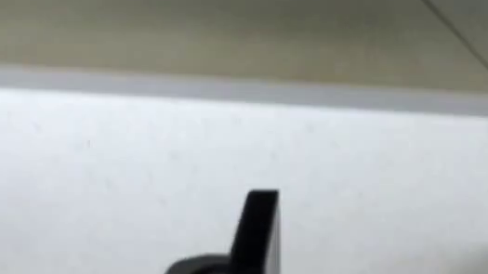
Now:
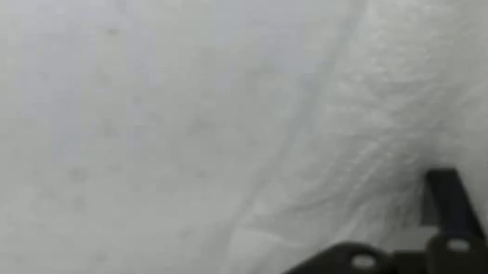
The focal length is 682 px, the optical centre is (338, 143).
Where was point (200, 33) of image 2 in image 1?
[313, 168]
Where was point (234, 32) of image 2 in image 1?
[329, 170]
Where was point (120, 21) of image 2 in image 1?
[277, 156]
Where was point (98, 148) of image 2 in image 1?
hidden
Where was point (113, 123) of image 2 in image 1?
hidden
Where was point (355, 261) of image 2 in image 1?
on the gripper
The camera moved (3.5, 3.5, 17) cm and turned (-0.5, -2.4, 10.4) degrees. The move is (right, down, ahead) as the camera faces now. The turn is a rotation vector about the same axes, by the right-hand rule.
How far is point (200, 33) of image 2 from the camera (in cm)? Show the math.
In image 1: (313, 168)
Lens distortion: small
Corrected for the turn = (313, 168) rotated by (0.5, 2.4, -10.4) degrees = (346, 164)
Disparity in x = 346 - 200 = 146 px
Pixels from centre = 346 - 338 = 8 px
Depth = (focal length × move right - pixels from centre × move ahead) / disparity = (682 × 3.5 - 8 × 17) / 146 = (2387 - 136) / 146 = 2251 / 146 = 15.4 cm
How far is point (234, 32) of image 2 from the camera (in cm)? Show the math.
In image 1: (329, 170)
Lens distortion: small
Corrected for the turn = (329, 170) rotated by (0.5, 2.4, -10.4) degrees = (362, 163)
Disparity in y = 163 - 32 = 131 px
Pixels from centre = 163 - 143 = 20 px
Depth = (focal length × move down - pixels from centre × move ahead) / disparity = (682 × 3.5 - 20 × 17) / 131 = (2387 - 340) / 131 = 2047 / 131 = 15.6 cm
